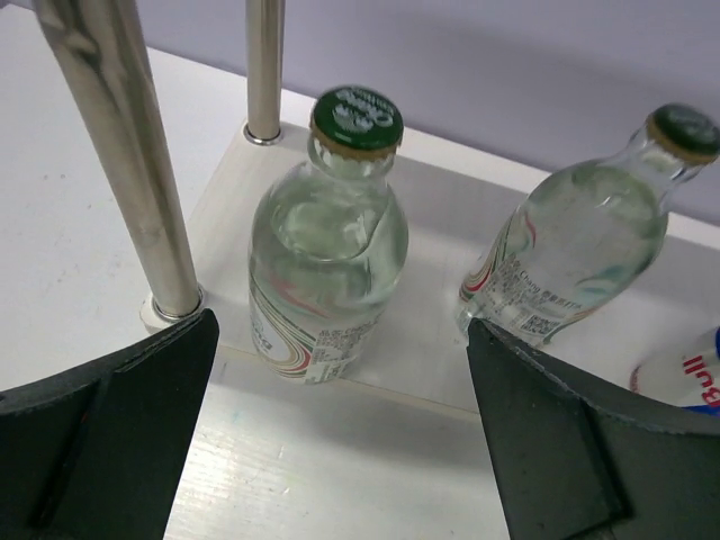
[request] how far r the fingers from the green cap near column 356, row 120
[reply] Distance from the fingertips to the green cap near column 356, row 120: 6.6 centimetres.
